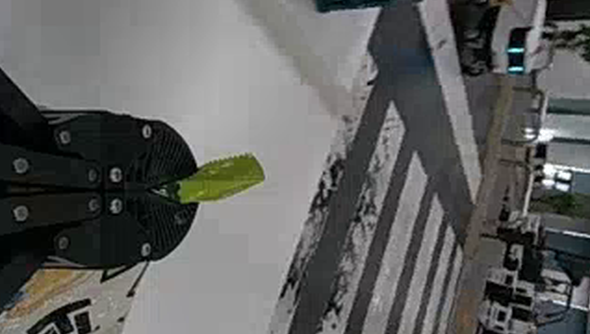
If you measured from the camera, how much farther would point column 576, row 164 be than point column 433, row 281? 8.04 m
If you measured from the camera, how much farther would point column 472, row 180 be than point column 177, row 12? 5.36 m
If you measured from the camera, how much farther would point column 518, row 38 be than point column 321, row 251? 1.64 m
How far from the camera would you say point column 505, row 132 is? 6.93 m
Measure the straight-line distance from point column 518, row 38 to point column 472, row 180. 2.42 m
